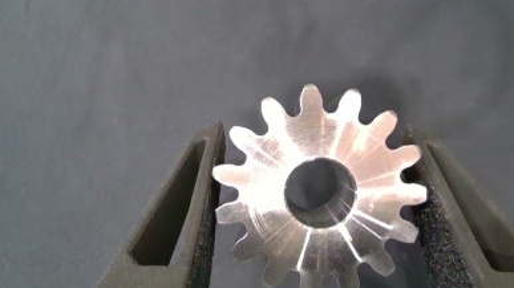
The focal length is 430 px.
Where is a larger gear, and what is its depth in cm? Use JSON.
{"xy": [316, 240], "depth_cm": 9.7}
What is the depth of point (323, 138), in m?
0.097
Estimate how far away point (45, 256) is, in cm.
17.7
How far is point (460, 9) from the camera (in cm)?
15.6
